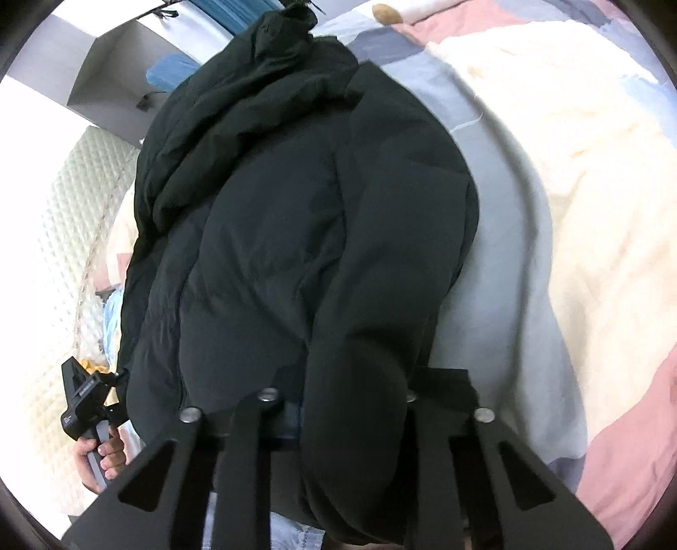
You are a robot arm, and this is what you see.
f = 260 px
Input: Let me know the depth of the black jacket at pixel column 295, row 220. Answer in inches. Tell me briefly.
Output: Roughly 7.1 in from the viewpoint.
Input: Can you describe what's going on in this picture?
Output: A dark padded garment is spread over a bed with multicoloured bedding, with gripper jaws in the foreground and a hand holding a black device at the left.
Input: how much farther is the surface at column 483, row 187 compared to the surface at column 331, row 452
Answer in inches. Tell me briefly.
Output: 3.4 in behind.
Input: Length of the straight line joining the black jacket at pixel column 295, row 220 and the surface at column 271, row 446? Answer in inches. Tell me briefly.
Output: About 5.8 in, straight-line.
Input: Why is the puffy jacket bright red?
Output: It's black, not red.
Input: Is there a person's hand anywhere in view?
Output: Yes, a hand is visible at the lower left.
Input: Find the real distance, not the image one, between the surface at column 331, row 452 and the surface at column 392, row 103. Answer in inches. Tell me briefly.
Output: About 7.6 in.
